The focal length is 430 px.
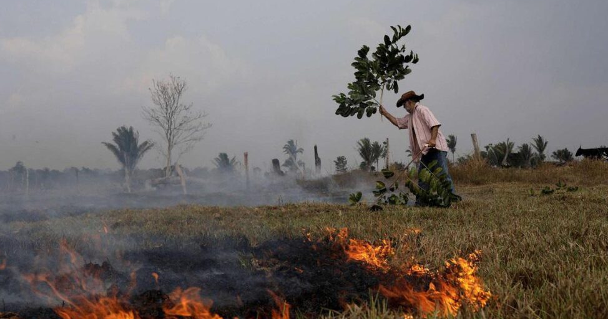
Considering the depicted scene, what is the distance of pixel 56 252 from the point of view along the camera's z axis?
4060mm

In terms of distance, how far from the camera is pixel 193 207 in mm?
9042

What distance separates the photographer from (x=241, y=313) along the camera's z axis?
224cm

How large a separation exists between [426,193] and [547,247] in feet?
11.3

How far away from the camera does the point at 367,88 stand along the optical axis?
7102 millimetres

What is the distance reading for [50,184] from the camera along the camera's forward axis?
3094cm

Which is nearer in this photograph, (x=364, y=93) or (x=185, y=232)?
(x=185, y=232)

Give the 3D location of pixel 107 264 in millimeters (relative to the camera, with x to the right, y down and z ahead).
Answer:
(-1392, 743, 3004)

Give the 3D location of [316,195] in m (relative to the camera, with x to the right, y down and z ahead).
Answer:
(0.43, 1.28, 14.99)

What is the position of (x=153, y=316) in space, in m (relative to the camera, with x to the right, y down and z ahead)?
(-0.76, 0.79, 2.15)

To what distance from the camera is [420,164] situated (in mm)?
7628

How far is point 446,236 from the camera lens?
4.00m

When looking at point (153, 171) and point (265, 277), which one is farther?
point (153, 171)

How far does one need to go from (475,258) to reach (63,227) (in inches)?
230

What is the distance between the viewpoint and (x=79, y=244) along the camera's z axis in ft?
14.9

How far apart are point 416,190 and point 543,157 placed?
24.5 metres

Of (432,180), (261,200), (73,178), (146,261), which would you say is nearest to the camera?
(146,261)

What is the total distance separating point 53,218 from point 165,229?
4.37 metres

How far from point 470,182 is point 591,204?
7.86 m

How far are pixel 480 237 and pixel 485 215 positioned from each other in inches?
66.2

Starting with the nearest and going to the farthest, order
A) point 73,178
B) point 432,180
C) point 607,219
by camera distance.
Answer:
point 607,219 → point 432,180 → point 73,178

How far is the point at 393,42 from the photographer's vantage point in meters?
7.23

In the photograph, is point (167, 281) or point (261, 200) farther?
point (261, 200)
